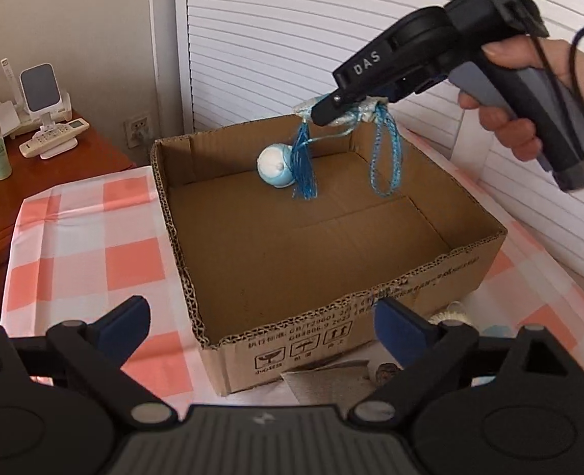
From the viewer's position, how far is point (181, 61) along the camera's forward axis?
0.885 metres

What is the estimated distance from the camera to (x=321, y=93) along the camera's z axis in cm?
66.2

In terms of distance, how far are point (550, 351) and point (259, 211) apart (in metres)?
0.317

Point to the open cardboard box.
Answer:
[185, 256]

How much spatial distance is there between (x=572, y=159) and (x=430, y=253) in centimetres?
17.3

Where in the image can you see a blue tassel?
(303, 168)

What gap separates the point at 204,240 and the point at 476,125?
0.382 meters

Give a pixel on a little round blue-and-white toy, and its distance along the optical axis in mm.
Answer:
(275, 166), 371 mm

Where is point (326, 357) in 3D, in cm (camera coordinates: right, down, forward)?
(2.5, 8.5, 26.0)

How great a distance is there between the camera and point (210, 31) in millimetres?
766

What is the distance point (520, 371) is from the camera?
2.66 inches

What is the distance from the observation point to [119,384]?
2.55 inches

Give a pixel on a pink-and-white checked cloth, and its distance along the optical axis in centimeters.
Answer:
(84,245), 33.4 centimeters

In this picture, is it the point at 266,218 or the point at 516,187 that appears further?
the point at 516,187

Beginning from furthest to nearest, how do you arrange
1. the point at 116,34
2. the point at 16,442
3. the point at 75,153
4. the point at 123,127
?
the point at 123,127, the point at 116,34, the point at 75,153, the point at 16,442

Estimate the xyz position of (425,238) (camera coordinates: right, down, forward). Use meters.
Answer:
(0.128, 0.002, 0.351)

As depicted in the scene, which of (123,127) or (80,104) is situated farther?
(123,127)

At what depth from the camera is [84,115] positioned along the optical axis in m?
0.801

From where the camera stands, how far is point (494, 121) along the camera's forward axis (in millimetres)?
203

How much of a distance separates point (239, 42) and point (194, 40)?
0.165 metres

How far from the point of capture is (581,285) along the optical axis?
445 mm
